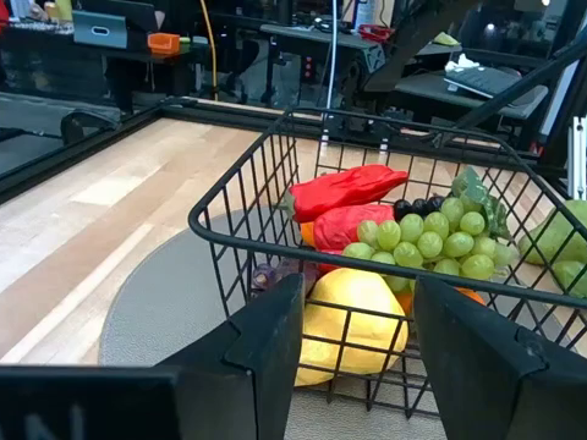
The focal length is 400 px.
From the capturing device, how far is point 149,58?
1.87 m

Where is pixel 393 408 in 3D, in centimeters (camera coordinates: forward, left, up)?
(27.0, -7.0, -13.2)

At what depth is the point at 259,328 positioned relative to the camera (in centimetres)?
7.3

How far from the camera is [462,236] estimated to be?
276mm

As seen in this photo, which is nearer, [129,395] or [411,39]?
[129,395]

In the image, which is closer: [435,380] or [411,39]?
[435,380]

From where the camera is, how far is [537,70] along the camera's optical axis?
25.19 inches

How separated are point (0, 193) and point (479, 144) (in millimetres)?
783

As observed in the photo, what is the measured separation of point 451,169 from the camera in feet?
2.33

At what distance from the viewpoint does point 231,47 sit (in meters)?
2.95

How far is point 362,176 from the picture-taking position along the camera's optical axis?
37.4cm

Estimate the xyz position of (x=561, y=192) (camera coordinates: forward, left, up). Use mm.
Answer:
(655, -471, 48)

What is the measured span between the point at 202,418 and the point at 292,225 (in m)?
0.44

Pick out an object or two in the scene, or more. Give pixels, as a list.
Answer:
- yellow fruit (352, 319)

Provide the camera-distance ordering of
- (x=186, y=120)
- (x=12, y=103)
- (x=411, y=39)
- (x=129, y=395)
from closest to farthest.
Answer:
1. (x=129, y=395)
2. (x=411, y=39)
3. (x=186, y=120)
4. (x=12, y=103)

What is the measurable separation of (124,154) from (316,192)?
0.40 metres

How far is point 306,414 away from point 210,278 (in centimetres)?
16.7

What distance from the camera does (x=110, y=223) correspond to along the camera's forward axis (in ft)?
1.49
